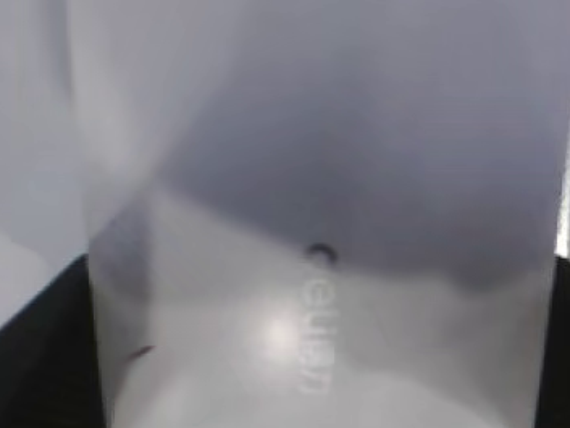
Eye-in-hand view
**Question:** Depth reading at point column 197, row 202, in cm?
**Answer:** 9.8 centimeters

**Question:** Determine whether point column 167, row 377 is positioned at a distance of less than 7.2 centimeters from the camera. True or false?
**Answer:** false

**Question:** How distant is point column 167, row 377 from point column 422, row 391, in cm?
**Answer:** 3.4 centimeters

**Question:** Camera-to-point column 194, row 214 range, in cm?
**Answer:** 9.8 centimeters

